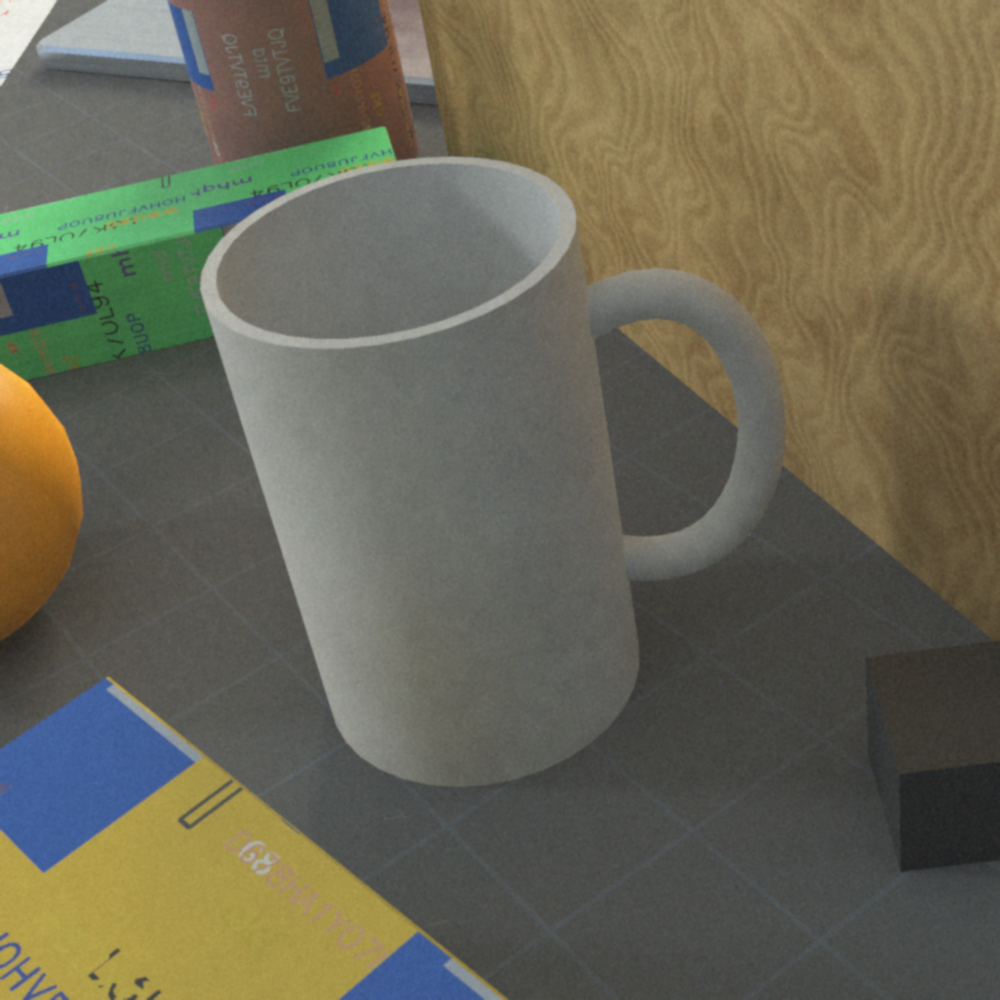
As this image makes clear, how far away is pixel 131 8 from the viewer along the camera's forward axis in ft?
2.455

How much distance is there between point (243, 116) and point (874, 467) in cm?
27.5

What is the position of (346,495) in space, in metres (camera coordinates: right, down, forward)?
(-0.029, -0.001, 0.298)

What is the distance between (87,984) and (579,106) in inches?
11.39

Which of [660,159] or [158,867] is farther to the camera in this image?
[660,159]

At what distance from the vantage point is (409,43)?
0.657 metres

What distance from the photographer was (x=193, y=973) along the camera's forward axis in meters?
0.227

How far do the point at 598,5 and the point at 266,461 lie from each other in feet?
0.556

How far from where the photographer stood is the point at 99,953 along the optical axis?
0.232 m

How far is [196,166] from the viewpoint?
2.042 feet

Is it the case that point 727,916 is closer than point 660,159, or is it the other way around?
point 727,916

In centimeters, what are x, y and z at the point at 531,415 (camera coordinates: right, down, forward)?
(0.6, -1.6, 29.5)

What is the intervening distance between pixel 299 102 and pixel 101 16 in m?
0.256

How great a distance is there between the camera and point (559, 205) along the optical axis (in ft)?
1.002

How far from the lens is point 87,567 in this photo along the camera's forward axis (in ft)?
1.399

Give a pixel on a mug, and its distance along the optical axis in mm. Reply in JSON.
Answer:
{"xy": [462, 455], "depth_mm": 291}

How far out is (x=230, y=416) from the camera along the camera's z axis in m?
0.475

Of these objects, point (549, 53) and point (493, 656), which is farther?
point (549, 53)
